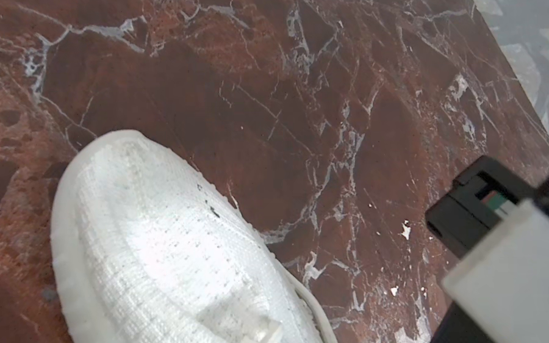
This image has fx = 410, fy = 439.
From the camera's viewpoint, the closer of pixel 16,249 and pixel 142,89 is pixel 16,249.
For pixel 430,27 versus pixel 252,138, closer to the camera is pixel 252,138.
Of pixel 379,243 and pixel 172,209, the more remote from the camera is pixel 379,243.
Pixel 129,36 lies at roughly 214 millimeters from the camera.
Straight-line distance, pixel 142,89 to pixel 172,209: 78 millimeters.
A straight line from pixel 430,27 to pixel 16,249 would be 468 millimeters long.
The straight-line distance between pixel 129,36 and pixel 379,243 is 196 millimeters.
